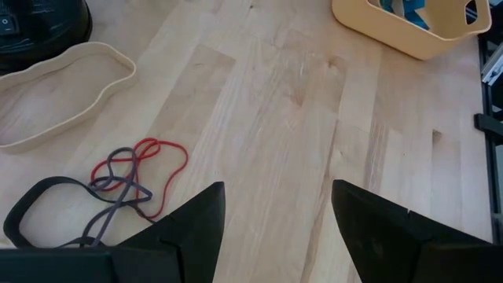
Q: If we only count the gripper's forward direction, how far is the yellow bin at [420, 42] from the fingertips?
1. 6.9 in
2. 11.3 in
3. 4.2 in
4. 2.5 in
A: 2.
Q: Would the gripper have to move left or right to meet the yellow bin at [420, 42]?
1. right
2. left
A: 1.
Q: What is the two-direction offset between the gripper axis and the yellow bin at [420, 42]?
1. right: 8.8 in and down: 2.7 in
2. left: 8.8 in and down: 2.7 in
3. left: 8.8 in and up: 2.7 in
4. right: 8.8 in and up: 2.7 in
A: 4.
